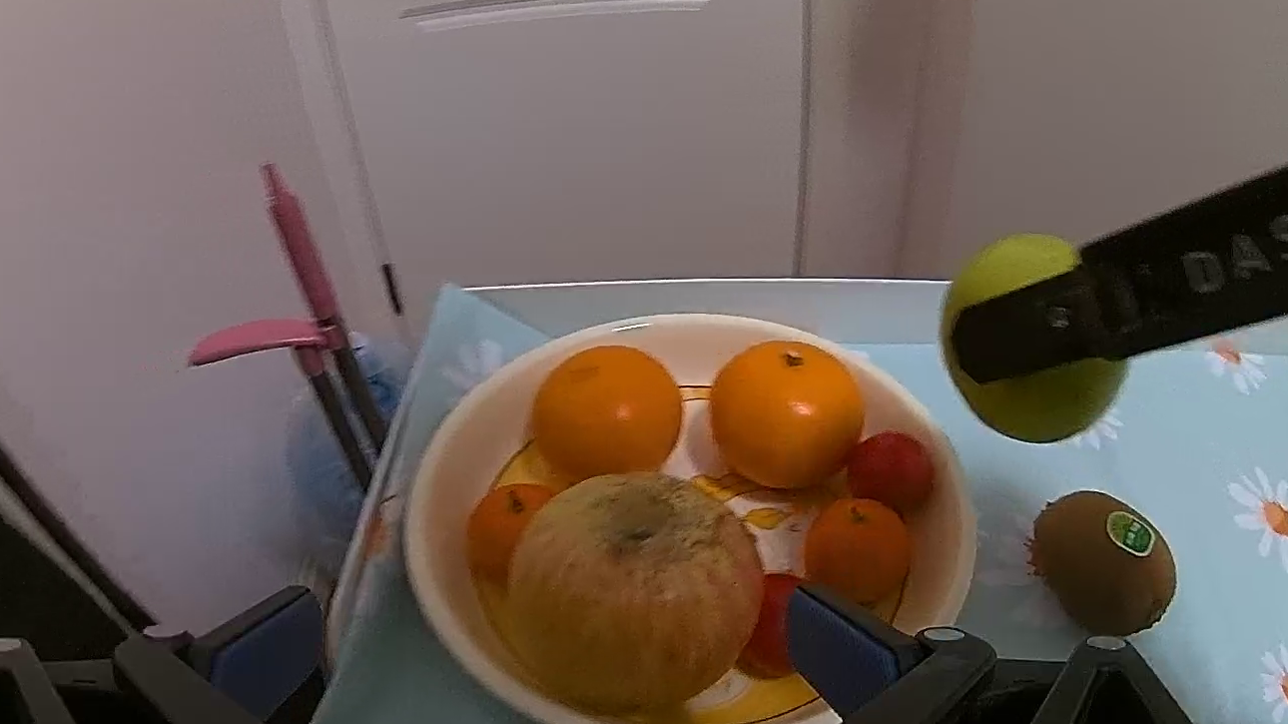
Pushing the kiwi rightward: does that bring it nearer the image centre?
no
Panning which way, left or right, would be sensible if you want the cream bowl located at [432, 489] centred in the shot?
left
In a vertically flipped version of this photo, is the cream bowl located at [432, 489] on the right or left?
left
